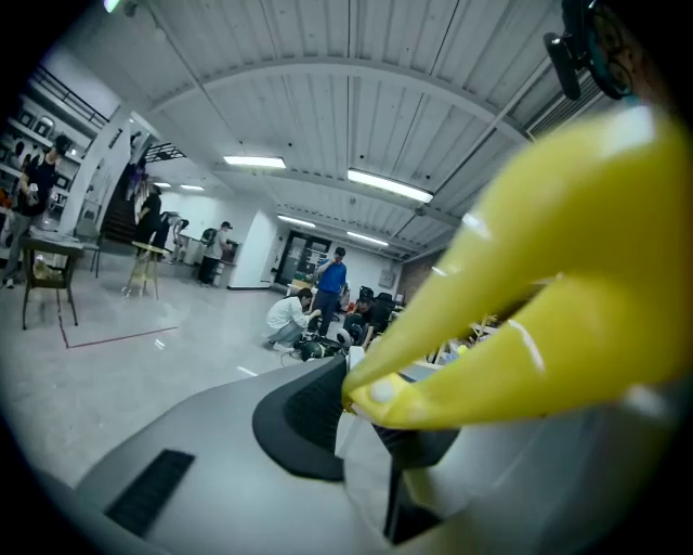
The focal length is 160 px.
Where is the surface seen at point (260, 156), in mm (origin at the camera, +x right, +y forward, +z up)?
(-1288, 1904, 1716)

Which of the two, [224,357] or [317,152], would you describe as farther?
[317,152]

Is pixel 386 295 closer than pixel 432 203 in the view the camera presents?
No

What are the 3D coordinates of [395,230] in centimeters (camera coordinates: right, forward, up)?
(127.2, 426.7, 119.9)

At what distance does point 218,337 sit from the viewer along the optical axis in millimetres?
1546

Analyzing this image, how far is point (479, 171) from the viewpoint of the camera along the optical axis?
1.561 m

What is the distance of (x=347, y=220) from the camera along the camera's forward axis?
461.1cm

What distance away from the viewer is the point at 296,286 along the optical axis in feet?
9.487

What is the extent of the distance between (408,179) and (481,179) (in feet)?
3.458

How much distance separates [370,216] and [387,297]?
2.037 meters

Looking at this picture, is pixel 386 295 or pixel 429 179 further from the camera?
pixel 386 295

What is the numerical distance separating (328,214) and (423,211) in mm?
2842

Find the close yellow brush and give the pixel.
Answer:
[541, 292]

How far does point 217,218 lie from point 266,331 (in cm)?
408.4

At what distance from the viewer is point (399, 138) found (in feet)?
5.166

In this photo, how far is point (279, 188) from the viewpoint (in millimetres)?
3561

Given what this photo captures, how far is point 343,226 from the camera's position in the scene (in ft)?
15.434

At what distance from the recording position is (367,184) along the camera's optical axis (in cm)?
271.0
